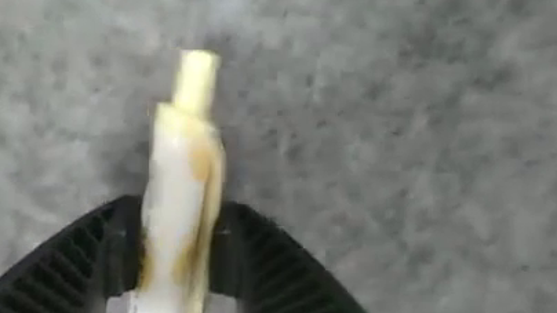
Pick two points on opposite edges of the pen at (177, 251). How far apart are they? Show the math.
Actual size ≈ 1.3 cm
Opposite edges: (144, 247), (209, 255)
Size in the image = √((209 - 144)² + (255 - 247)²) = 65 px
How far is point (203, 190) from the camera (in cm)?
11.2
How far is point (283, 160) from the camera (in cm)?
11.6
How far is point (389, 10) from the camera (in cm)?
11.0
